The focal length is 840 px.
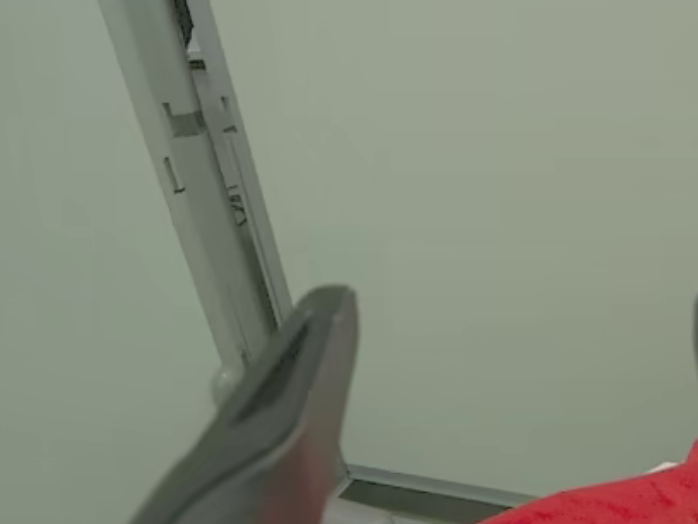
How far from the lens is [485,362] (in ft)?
2.56

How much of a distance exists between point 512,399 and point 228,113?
378 millimetres

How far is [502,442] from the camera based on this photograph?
2.683 ft

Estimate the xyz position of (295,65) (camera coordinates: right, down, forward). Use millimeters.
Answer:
(-43, -169, 739)

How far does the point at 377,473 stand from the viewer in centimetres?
93.5

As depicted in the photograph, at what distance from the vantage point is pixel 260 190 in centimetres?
82.8

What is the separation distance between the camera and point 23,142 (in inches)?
26.74

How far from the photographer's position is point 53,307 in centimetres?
70.9

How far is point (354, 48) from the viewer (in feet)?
2.30

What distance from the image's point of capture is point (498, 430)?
814mm

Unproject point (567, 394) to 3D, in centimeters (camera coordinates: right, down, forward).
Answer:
(20.1, 12.3, 74.6)

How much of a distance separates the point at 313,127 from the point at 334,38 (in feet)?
0.29

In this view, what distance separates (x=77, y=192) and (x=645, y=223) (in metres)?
0.46

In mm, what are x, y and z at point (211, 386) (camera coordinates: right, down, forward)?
(-130, 122, 845)

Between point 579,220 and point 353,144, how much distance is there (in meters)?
0.21

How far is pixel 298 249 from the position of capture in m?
0.84
